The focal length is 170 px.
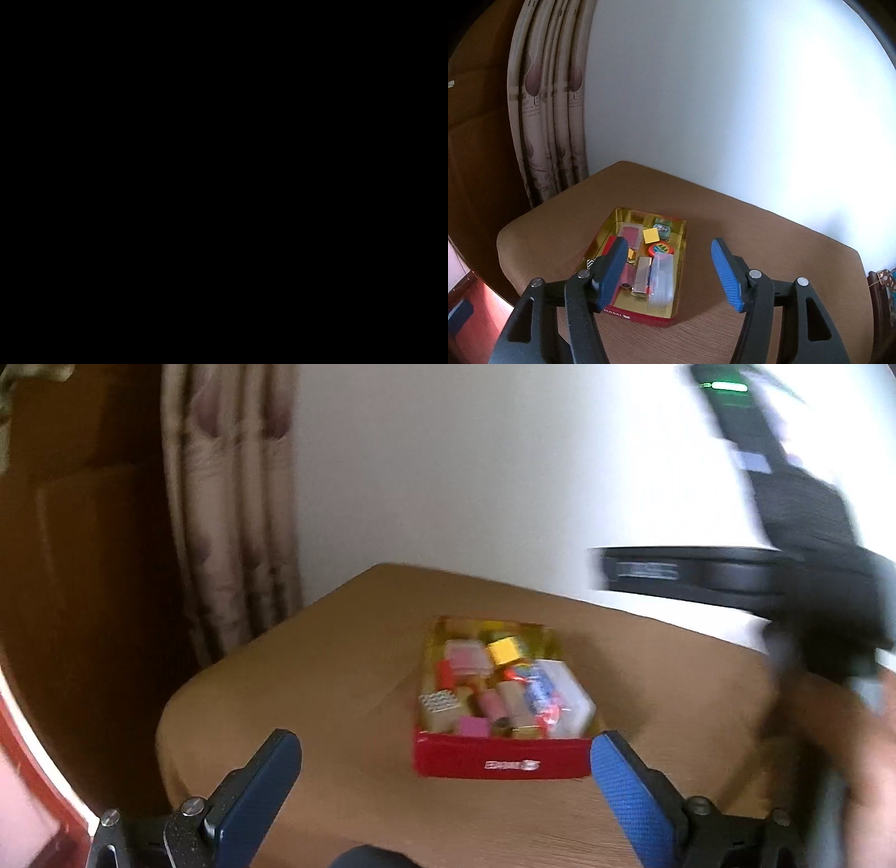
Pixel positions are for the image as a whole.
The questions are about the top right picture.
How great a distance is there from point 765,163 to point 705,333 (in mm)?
510

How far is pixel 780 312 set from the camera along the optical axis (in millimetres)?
254

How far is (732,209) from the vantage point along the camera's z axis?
22.10 inches

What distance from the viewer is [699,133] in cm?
56.5

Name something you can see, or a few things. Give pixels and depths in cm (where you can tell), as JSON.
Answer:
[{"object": "pink-topped clear case", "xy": [632, 234]}, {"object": "silver lipstick tube", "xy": [642, 276], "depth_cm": 28.2}, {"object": "clear plastic box", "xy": [662, 276]}, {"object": "yellow cube", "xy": [651, 234], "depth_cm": 37.4}, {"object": "red tin", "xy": [644, 318], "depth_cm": 20.6}]

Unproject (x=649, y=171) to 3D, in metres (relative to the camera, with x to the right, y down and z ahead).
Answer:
(-0.093, -0.085, 0.710)

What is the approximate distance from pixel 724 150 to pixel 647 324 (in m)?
0.535

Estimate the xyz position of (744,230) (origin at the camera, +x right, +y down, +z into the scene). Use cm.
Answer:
(22.1, 11.7, 48.0)

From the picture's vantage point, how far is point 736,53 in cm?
38.5

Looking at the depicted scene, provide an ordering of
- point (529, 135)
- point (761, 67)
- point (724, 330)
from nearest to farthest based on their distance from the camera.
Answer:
1. point (724, 330)
2. point (761, 67)
3. point (529, 135)

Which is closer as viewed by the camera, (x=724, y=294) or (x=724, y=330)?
(x=724, y=330)

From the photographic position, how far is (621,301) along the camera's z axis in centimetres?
25.1

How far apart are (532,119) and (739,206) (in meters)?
0.920

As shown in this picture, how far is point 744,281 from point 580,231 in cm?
41.6

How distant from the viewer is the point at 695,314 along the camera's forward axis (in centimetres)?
26.5

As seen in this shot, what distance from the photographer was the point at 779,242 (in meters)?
0.442

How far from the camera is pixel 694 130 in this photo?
56.9cm

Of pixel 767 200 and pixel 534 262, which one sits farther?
pixel 767 200
